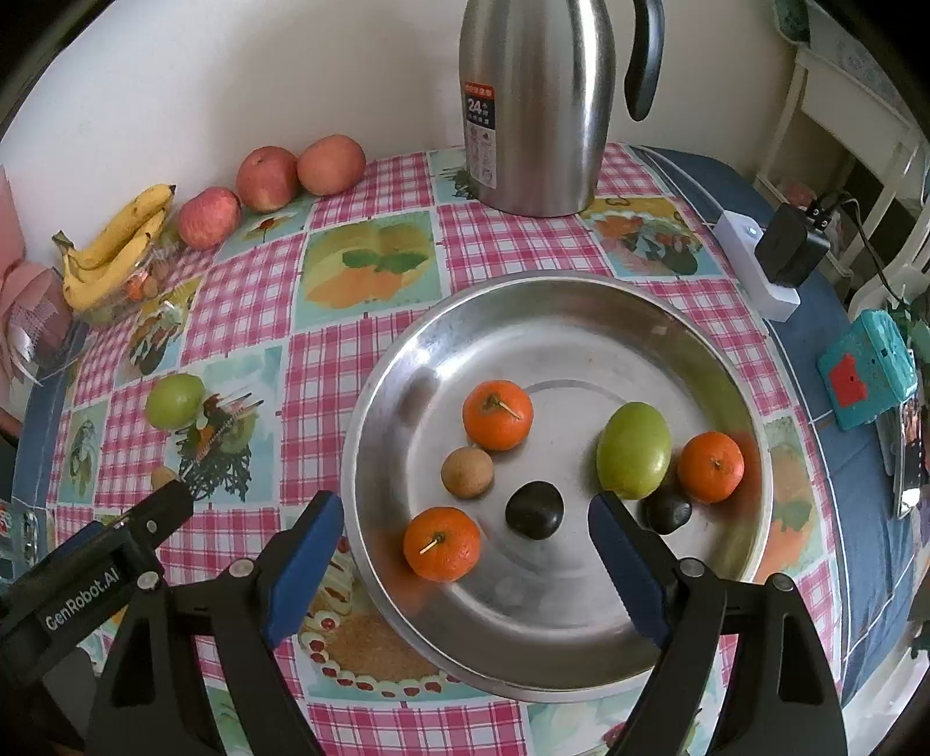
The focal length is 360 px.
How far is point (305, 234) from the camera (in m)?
0.287
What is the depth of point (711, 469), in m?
0.150
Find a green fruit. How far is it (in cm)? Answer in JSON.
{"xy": [633, 450], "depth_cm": 15.5}
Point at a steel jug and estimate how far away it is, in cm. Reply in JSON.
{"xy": [537, 104], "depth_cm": 18.5}
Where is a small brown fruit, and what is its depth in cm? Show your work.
Position in the image: (467, 471)
Endpoints: (440, 473), (493, 473)
Apparent span = 493 - 440 = 53 px
True span ≈ 2.6 cm
Depth = focal length * true span / apparent span = 360 * 2.6 / 53 = 17.7 cm
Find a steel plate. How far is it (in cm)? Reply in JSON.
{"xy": [581, 314], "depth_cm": 21.3}
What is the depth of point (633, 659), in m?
0.123
